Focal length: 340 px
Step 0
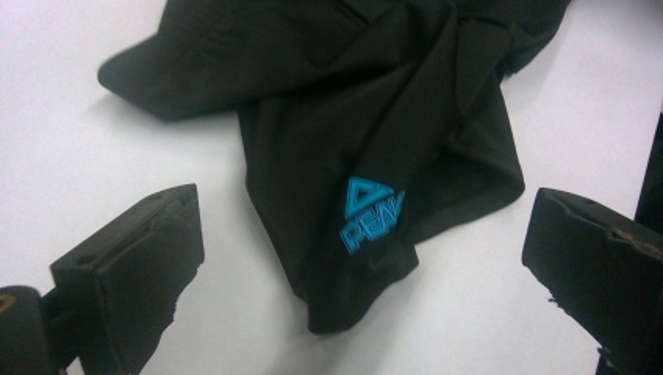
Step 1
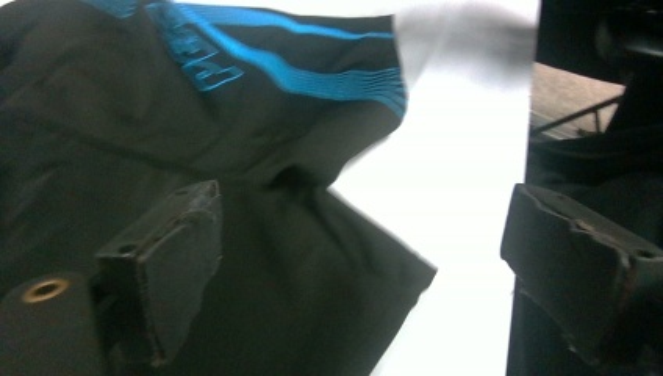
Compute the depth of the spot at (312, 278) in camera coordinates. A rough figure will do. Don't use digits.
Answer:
nineteen centimetres
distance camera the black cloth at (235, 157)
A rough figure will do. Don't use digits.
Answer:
twenty-three centimetres
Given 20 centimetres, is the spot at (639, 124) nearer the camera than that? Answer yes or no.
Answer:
no
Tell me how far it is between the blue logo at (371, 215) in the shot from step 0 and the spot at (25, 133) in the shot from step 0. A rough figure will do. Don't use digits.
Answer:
nineteen centimetres
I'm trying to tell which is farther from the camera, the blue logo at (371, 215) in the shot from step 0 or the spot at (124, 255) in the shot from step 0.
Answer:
the blue logo at (371, 215) in the shot from step 0
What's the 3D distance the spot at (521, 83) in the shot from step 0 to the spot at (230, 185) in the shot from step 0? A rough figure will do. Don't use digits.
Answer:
twenty-two centimetres
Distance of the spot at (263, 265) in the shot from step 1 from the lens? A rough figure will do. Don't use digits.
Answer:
twenty centimetres
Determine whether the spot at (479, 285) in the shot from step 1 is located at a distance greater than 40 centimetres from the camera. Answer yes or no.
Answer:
no
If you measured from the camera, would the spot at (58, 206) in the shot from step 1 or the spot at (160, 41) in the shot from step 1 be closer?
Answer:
the spot at (58, 206) in the shot from step 1
